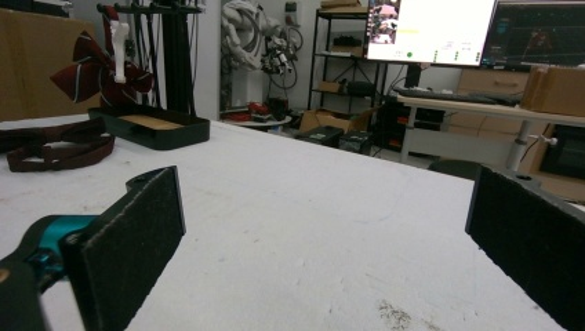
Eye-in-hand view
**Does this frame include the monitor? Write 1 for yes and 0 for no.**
1

